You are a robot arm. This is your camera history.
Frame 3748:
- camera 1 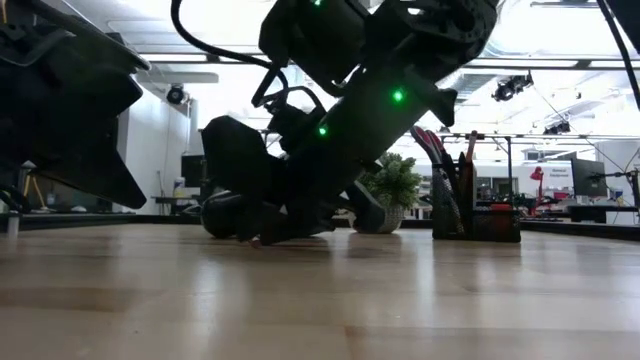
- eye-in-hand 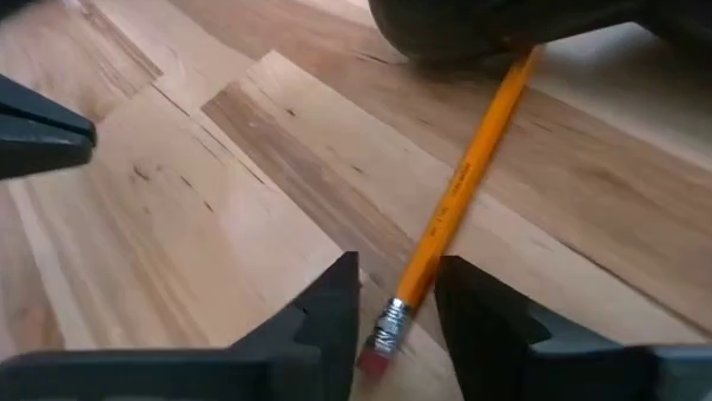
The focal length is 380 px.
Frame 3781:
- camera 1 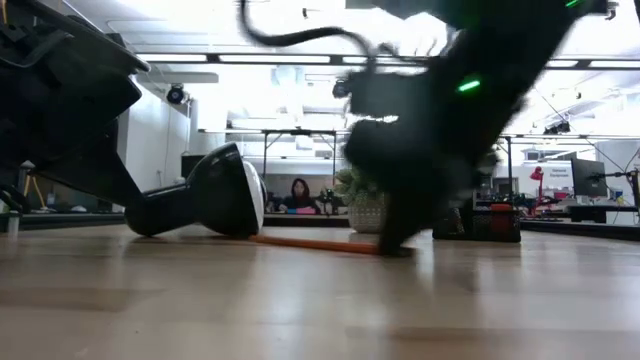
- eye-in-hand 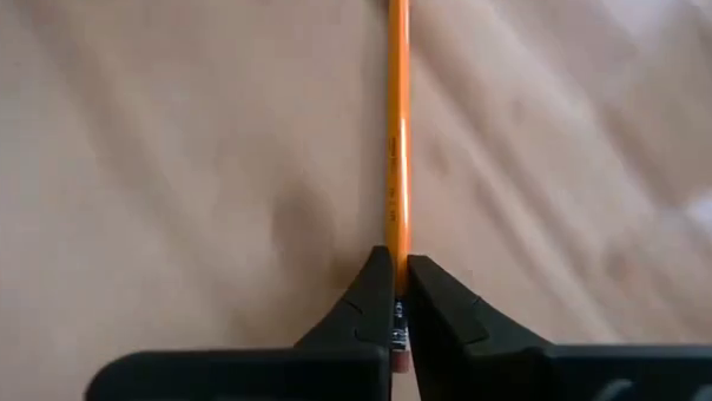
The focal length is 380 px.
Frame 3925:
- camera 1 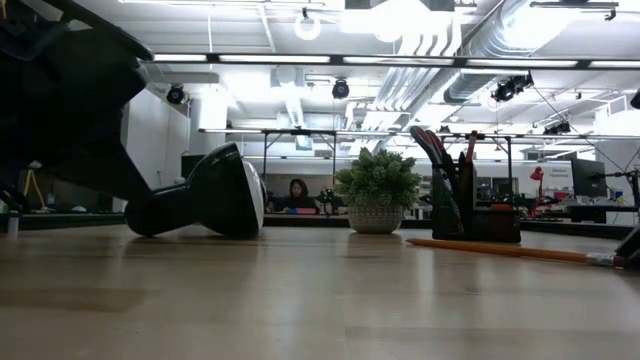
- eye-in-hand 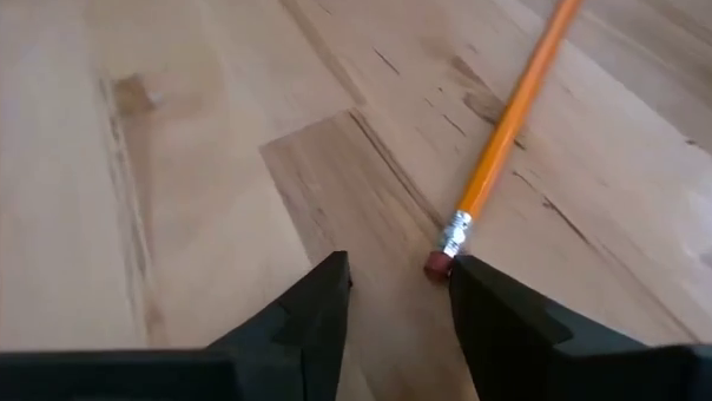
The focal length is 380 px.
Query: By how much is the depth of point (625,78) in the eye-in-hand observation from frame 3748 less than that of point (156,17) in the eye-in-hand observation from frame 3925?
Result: 53 mm
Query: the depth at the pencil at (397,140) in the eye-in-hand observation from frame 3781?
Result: 99 mm
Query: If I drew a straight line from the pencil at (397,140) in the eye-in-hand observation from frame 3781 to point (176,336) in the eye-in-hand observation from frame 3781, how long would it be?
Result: 69 mm
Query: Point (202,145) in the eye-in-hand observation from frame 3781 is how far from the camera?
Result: 93 mm
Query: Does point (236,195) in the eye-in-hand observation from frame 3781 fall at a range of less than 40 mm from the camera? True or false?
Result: False
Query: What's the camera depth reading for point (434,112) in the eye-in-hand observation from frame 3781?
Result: 104 mm
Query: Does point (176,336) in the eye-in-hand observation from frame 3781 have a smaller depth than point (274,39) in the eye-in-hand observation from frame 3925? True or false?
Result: True
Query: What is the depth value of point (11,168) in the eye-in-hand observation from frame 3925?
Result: 122 mm
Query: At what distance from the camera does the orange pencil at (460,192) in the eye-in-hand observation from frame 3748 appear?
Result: 94 mm
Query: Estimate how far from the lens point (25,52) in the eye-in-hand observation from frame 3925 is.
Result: 149 mm
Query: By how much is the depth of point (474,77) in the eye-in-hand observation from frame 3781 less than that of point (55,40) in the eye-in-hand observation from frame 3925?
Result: 42 mm
